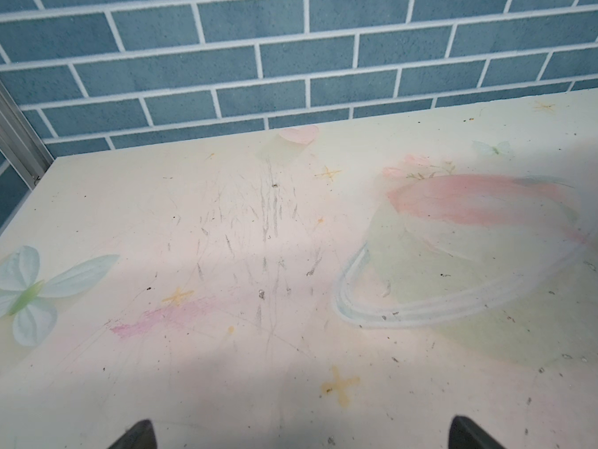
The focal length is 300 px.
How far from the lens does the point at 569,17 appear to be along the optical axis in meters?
0.421

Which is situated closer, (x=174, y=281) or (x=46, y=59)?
(x=174, y=281)

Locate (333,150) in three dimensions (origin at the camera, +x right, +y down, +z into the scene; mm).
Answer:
(41, -82, 376)

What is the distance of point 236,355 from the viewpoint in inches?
7.58

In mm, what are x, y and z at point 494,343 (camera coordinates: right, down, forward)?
(127, 73, 187)

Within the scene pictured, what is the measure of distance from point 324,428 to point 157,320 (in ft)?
0.458

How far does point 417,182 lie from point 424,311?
152 mm

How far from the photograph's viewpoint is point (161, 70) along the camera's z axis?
39.1cm

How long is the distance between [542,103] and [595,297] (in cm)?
33.1

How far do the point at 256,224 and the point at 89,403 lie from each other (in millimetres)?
175

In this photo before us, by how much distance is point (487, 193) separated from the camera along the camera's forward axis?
0.983ft

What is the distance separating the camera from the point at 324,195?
0.312 m

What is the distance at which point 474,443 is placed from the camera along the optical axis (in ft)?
0.237

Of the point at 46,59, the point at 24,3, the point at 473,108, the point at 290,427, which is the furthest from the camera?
the point at 473,108

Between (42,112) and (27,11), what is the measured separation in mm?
104

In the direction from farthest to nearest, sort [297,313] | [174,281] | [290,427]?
[174,281]
[297,313]
[290,427]

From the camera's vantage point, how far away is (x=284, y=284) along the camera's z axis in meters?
0.233

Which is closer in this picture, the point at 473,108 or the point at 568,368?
the point at 568,368

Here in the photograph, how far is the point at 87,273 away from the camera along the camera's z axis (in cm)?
25.6

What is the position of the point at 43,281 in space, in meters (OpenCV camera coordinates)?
(-0.218, 0.046, 0.252)

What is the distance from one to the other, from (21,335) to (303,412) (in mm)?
216

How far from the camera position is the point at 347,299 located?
219 millimetres
